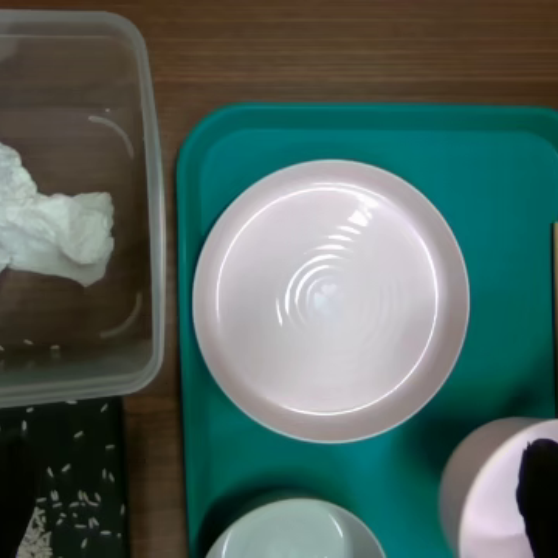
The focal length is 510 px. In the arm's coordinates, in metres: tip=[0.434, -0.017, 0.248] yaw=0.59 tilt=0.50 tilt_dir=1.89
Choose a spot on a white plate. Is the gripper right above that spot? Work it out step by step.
White plate: at (332, 279)
Spot straight below the gripper: (223, 342)
Offset right in the picture ~ 0.074 m
Offset up in the picture ~ 0.042 m
Picture right, in the arm's axes = (cos(yaw), sin(yaw)) = (cos(0.59), sin(0.59)) = (0.831, 0.556)
Picture up, in the arm's axes = (-sin(yaw), cos(yaw)) = (-0.556, 0.831)
Move = offset right * picture right + offset up * picture up = 0.074 * (0.831, 0.556) + 0.042 * (-0.556, 0.831) = (0.038, 0.076) m
Target = tip + move = (0.434, -0.017) + (0.038, 0.076) = (0.472, 0.059) m
Distance to move = sqrt(0.038**2 + 0.076**2) = 0.085 m
Lined up (within 0.02 m)? 0.085 >= 0.02, so no
